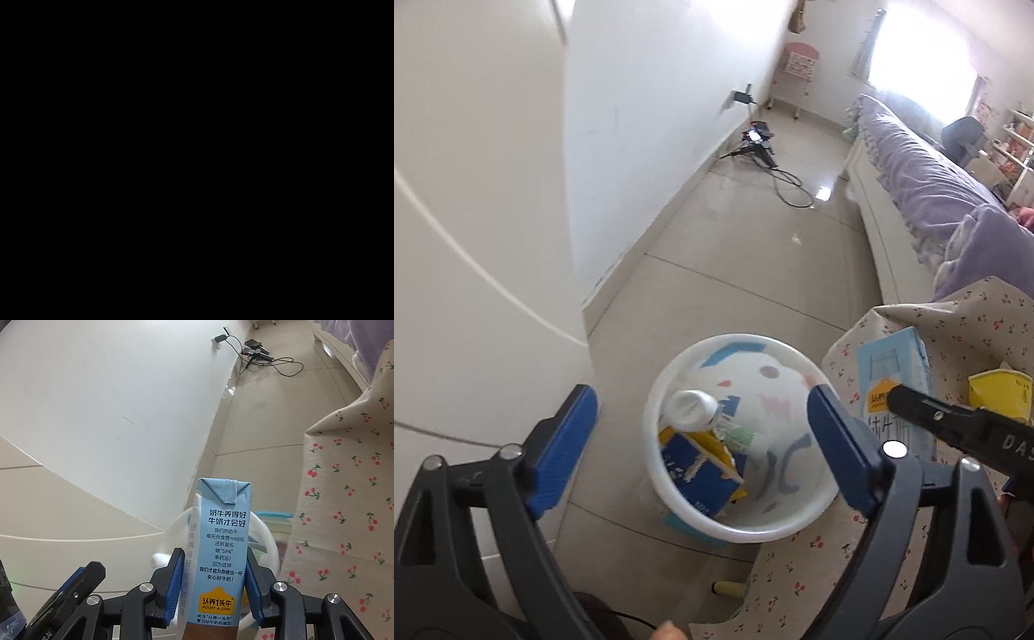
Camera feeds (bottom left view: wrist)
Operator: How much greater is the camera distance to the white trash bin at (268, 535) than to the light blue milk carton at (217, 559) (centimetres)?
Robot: 9.9 cm
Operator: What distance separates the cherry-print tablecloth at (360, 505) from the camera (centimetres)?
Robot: 12.7 cm
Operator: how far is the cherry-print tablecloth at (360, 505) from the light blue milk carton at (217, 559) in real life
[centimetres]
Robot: 15.7 cm
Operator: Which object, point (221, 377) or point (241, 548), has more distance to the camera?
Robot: point (221, 377)
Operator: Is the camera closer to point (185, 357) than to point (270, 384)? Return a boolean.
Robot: true
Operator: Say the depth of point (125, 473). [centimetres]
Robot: 46.8 cm
